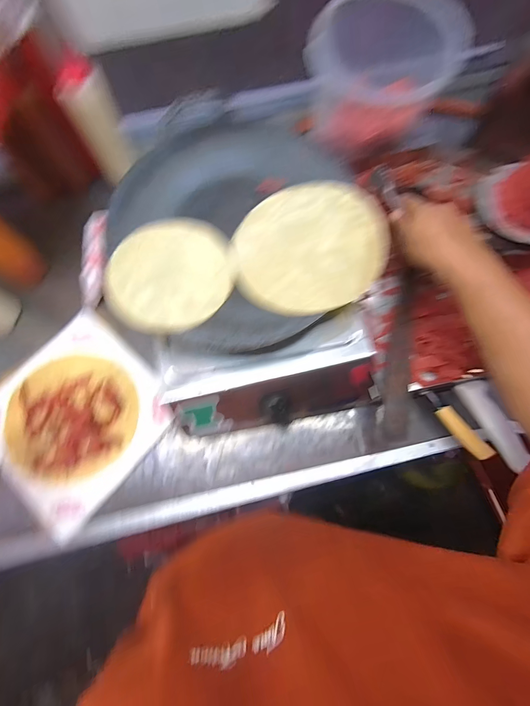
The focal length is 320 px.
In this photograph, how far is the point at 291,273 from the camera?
1.314ft

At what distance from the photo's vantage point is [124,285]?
1.259 feet

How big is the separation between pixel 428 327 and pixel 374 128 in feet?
1.125

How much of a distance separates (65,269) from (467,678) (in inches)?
29.84

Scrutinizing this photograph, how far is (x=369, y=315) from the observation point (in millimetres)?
502

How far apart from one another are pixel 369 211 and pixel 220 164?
0.704ft

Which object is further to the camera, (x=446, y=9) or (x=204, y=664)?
(x=446, y=9)

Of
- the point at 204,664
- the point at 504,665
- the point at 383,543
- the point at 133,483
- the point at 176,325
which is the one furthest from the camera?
the point at 133,483

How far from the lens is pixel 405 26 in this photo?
20.48 inches

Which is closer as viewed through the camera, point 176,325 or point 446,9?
point 176,325

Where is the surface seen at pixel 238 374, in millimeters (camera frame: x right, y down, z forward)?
(-34, 27, 407)

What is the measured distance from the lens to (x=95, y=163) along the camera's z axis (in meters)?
0.601

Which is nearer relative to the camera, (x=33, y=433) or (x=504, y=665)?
(x=504, y=665)

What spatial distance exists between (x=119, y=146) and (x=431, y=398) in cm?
69.7

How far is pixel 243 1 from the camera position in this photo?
47.2cm

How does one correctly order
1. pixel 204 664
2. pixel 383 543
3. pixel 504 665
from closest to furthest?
pixel 504 665, pixel 204 664, pixel 383 543

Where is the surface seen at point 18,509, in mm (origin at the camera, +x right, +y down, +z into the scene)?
(-372, 237, 479)

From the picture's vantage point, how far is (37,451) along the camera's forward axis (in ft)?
1.635

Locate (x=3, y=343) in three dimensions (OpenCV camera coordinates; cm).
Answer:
(-47.1, -1.6, 57.2)

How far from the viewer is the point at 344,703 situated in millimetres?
178

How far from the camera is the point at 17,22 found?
0.355 meters

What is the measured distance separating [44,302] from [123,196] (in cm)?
30.9

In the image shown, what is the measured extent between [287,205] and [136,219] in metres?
0.204
